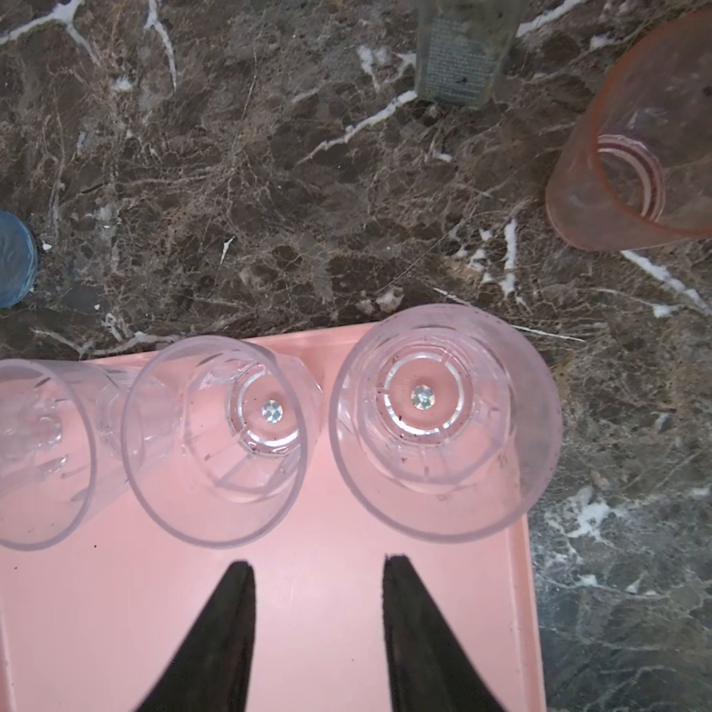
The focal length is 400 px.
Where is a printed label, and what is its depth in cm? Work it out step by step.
Position in the image: (466, 52)
Opposite edges: (427, 57), (495, 69)
Size in the image = √((495 − 427)² + (69 − 57)²) = 69 px
Real size ≈ 3.2 cm
Distance = focal length × real size ÷ size in the image = 400 × 3.2 ÷ 69 = 18.6 cm
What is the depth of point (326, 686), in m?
0.254
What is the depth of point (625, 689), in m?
0.225
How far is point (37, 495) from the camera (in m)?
0.217
